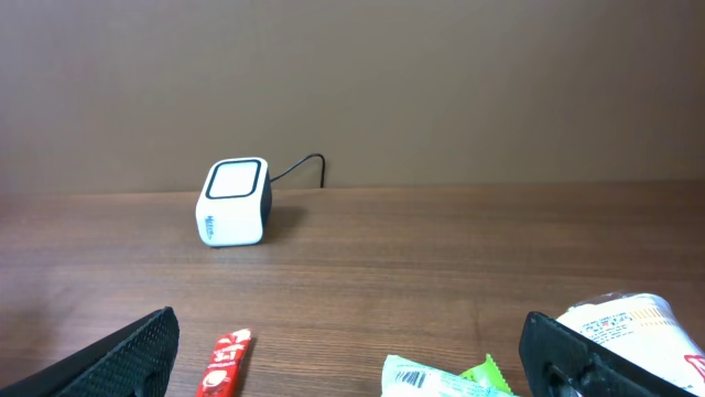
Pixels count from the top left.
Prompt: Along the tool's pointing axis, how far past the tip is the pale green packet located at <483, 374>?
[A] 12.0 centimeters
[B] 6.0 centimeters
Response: A

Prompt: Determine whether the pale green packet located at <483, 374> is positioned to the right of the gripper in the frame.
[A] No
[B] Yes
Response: B

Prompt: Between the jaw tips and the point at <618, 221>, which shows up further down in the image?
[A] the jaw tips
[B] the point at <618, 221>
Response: A

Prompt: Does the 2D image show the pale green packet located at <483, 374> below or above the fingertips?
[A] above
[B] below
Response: B

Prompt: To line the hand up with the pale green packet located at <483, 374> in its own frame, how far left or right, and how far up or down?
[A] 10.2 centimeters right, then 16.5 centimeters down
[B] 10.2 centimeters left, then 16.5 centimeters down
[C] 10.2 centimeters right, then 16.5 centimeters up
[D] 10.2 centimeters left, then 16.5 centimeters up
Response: A

